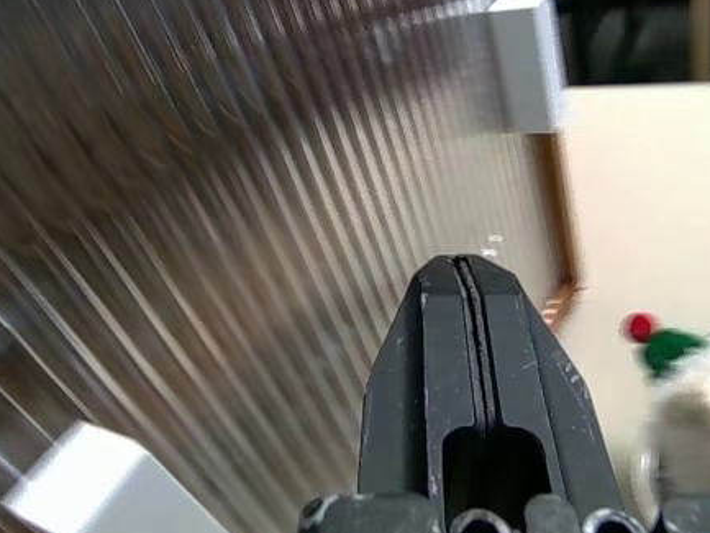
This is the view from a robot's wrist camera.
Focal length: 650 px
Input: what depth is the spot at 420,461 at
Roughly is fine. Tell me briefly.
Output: Approximately 0.07 meters.
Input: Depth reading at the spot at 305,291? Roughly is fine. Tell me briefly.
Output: Approximately 0.19 meters.
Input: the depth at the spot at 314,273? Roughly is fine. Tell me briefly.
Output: The depth is 0.19 meters.
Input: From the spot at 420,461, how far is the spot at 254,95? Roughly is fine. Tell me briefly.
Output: Approximately 0.12 meters.
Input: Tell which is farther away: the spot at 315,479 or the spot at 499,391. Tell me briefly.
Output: the spot at 315,479
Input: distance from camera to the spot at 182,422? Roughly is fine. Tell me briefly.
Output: 0.16 meters.
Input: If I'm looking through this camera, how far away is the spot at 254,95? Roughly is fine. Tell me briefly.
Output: Looks like 0.16 meters.
